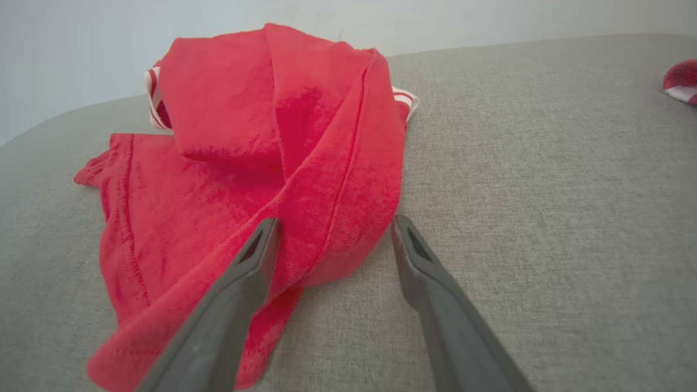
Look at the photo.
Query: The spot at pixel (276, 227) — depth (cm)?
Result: 10.7 cm from the camera.
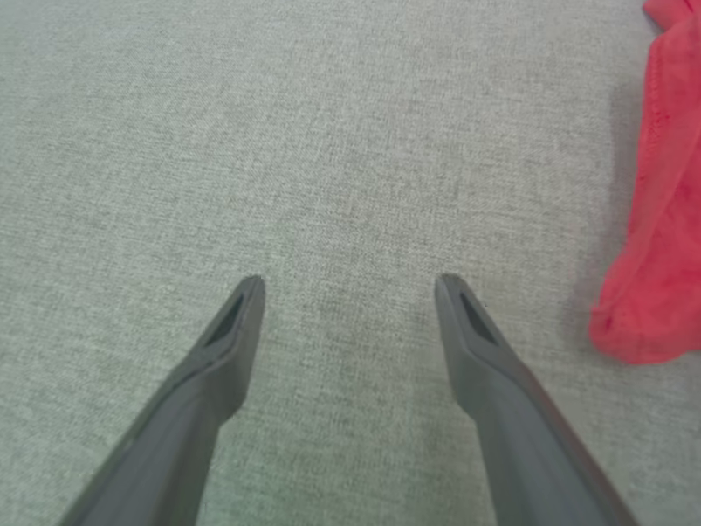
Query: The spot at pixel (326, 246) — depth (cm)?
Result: 13.7 cm from the camera.
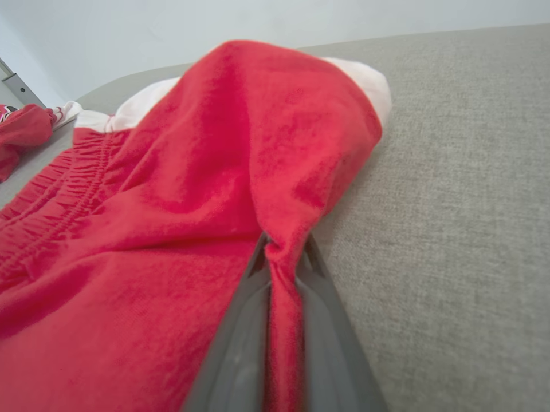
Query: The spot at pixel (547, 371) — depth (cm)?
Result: 5.5 cm from the camera.
